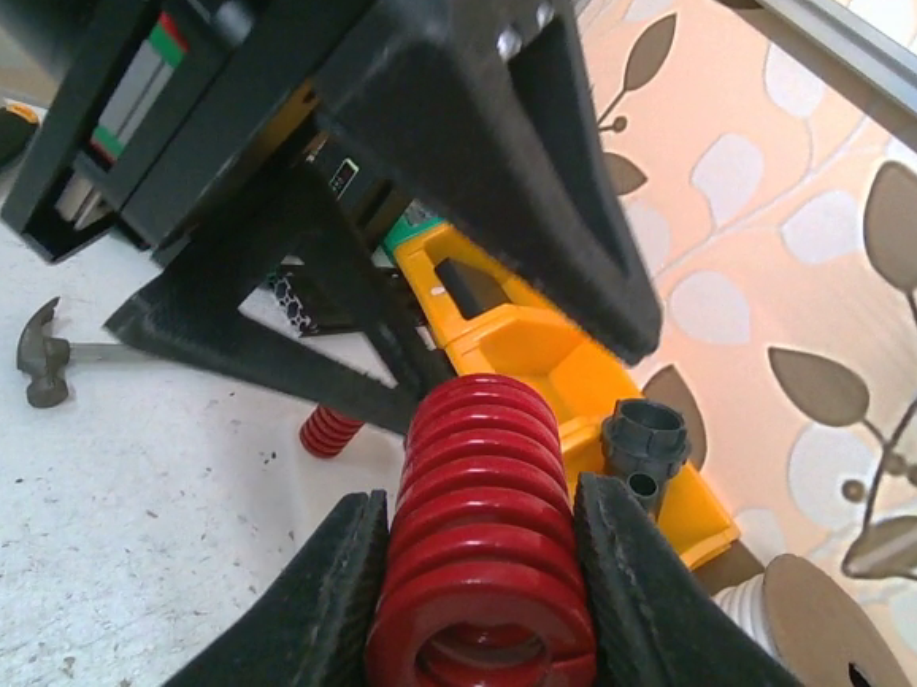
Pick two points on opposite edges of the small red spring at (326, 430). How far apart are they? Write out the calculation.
Physical span ≈ 2.9 cm
Edge pixels: (309, 415), (344, 445)
Apparent span = sqrt((344 - 309)^2 + (445 - 415)^2) = 46 px
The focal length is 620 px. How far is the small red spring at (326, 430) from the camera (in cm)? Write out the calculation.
Depth = focal length * physical span / apparent span = 620 * 2.9 / 46 = 39.1 cm
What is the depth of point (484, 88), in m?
0.07
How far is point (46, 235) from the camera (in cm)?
11.2
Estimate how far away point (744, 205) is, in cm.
54.5
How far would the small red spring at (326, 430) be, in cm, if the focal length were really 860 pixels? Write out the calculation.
Depth = focal length * physical span / apparent span = 860 * 2.9 / 46 = 54.2 cm
